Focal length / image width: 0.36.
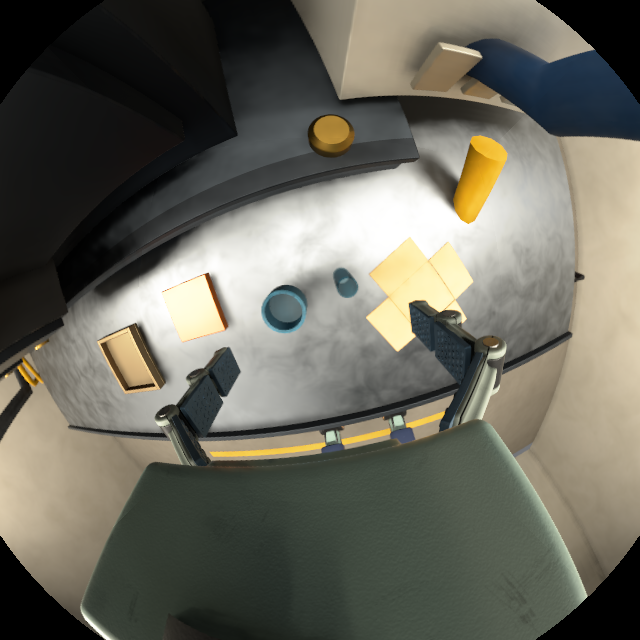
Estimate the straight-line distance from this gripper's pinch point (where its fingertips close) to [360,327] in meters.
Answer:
0.22

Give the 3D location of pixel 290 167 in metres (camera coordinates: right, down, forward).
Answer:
(-0.033, -0.169, 0.218)

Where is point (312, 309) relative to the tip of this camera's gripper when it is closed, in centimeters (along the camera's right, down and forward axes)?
(-1.2, -3.2, 20.0)

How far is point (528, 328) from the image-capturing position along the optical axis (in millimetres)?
384

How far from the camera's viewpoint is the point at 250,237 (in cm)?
32.9

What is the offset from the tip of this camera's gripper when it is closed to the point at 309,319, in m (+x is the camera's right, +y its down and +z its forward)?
(-0.017, -0.016, 0.206)

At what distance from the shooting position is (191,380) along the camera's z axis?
13.1cm

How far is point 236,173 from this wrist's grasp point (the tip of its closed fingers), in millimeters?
212

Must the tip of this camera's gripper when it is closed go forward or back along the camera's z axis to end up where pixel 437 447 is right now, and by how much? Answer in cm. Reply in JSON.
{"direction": "back", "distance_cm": 13.3}

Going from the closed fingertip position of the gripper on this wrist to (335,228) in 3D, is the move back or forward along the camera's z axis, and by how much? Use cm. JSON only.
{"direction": "forward", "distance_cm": 15.6}

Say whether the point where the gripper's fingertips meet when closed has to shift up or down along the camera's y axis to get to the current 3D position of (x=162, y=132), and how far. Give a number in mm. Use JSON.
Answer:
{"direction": "up", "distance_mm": 160}

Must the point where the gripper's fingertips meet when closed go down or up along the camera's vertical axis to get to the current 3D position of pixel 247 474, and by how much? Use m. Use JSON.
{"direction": "down", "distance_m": 0.019}

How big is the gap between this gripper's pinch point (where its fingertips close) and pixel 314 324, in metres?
0.21

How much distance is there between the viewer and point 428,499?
2.7 cm

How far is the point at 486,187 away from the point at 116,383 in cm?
87.9

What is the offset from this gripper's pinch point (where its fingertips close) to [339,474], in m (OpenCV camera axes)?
(0.004, 0.015, -0.132)

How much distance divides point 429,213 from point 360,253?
5.26 inches

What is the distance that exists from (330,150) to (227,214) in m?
0.20

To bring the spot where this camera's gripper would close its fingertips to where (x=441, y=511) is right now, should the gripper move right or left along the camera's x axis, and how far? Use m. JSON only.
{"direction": "right", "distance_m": 0.020}

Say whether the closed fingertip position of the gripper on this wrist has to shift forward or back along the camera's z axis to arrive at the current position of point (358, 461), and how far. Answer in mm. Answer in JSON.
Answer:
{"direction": "back", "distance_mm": 130}
